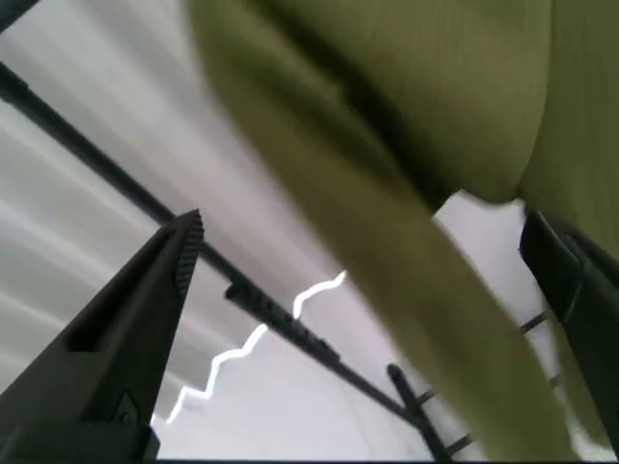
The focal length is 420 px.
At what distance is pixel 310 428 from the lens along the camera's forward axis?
1.203 meters

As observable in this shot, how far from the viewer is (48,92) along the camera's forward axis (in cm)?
88.8

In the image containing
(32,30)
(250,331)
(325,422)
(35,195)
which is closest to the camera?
(32,30)

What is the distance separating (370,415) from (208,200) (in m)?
0.736

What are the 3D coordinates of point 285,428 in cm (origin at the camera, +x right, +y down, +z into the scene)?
(-6.8, 58.4, 124.5)

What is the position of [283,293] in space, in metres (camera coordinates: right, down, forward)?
(-0.087, 0.209, 1.444)

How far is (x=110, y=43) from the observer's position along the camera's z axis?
34.63 inches

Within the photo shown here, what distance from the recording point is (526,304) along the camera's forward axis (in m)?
1.078

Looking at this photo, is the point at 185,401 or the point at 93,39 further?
the point at 185,401

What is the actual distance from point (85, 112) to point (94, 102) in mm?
31

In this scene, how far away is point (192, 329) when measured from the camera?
1411mm

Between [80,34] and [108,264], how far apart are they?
0.577 metres

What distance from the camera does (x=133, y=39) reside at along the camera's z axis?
89.3 cm

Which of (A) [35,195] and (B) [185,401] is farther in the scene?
(B) [185,401]

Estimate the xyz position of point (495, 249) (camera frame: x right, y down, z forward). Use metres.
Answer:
(0.561, 0.052, 1.231)

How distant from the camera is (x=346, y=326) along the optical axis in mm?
1342

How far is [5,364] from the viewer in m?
1.187

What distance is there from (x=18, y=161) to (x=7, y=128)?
78 millimetres

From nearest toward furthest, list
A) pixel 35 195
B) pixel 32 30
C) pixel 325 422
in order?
pixel 32 30, pixel 35 195, pixel 325 422

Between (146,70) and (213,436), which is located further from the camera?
(213,436)

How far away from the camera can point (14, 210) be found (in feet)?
3.247

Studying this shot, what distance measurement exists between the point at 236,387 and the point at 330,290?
1.507 feet

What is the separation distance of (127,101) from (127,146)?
0.108 metres
